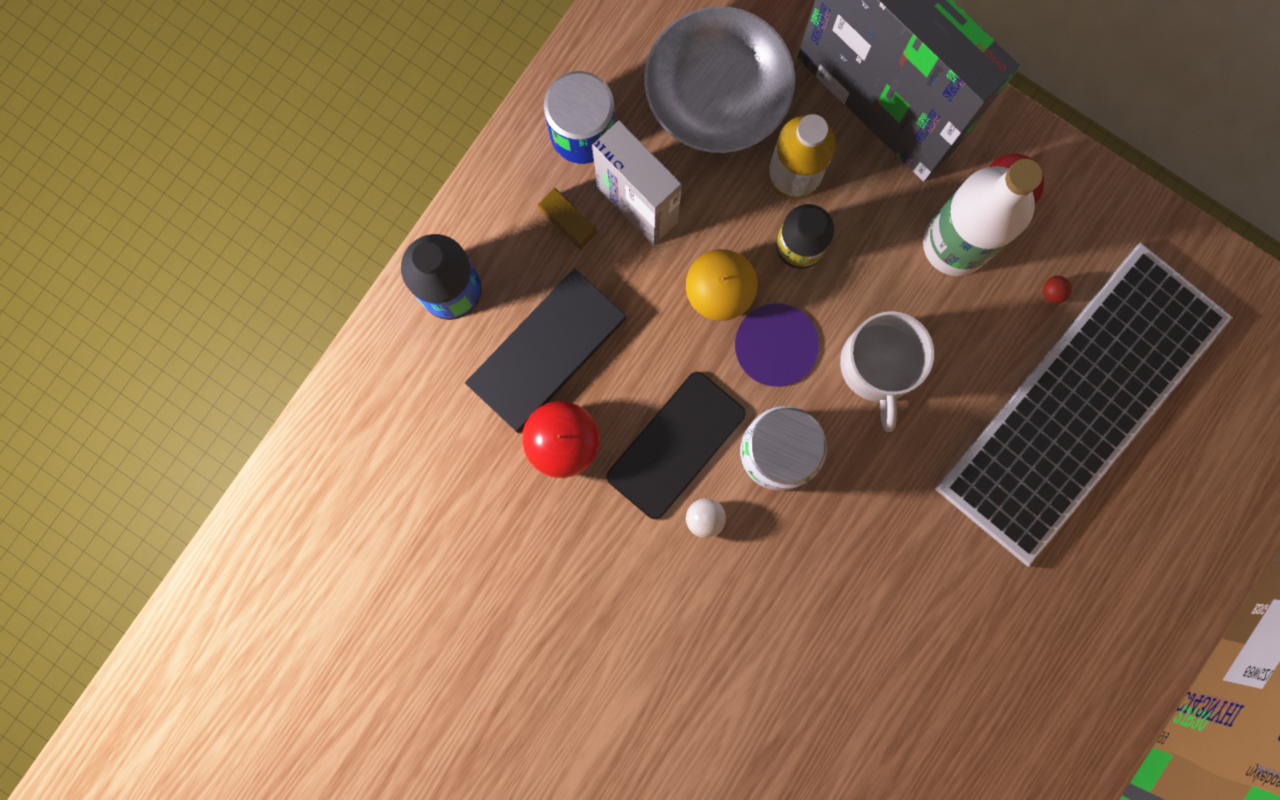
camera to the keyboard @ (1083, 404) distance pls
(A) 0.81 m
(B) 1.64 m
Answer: (B)
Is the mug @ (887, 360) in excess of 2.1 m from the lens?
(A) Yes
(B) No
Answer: (B)
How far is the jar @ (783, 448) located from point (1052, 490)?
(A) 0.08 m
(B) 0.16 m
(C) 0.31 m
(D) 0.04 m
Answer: (C)
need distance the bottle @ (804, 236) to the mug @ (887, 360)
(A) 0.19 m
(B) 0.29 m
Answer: (A)
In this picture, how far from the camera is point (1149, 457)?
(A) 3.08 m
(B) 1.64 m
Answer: (B)
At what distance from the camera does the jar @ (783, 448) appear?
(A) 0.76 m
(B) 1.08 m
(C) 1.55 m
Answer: (C)
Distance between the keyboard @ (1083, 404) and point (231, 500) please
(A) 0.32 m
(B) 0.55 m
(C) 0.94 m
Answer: (C)
